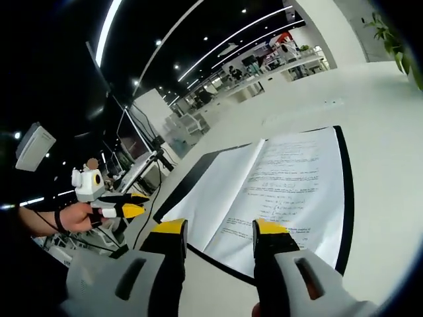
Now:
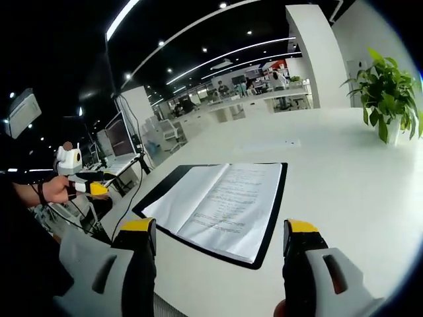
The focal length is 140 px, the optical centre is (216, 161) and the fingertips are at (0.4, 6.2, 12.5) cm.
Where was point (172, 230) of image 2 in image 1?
[197, 246]
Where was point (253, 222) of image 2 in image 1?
[324, 224]
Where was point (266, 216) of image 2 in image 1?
[340, 210]
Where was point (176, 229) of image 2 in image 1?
[202, 245]
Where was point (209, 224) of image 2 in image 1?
[251, 235]
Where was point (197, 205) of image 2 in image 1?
[230, 206]
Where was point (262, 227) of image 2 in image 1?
[339, 230]
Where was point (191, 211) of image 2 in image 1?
[222, 215]
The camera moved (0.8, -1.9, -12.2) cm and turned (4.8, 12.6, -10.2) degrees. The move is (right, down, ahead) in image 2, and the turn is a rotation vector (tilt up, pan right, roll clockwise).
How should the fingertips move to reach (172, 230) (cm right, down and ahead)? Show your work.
Same point in image 1: (197, 246)
Lens distortion: noticeable, but triangulation still works here
Corrected for the turn = (197, 246) rotated by (-4.8, -12.6, 10.2) degrees = (144, 262)
Parallax in y = 262 - 230 = 32 px
Pixels from centre = 262 - 161 = 101 px
Depth = (focal length · move down - pixels from centre · move ahead) / parallax = (140 · (-1.9) - 101 · (-12.2)) / 32 = (-266 - (-1232.2)) / 32 = 966.2 / 32 = 30.2 cm
Right of the camera ≈ -11.0 cm
Down from the camera ≈ 17.0 cm
Offset = (right, down, depth) - fingertips = (-11.0, 17.0, 30.2) - (0.4, 6.2, 12.5) = (-11.4, 10.8, 17.7) cm
If I closed now, would that point be between the fingertips? no
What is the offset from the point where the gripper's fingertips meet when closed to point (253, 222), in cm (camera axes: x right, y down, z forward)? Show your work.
Same point in image 1: (324, 224)
Lens distortion: too large to triangulate
Depth by eye ≈ 24.9 cm
Right of the camera ≈ 7.2 cm
Down from the camera ≈ 11.9 cm
Offset = (right, down, depth) - fingertips = (7.2, 11.9, 24.9) - (0.4, 6.2, 12.5) = (6.8, 5.7, 12.4) cm
If I closed now, would that point be between the fingertips? no
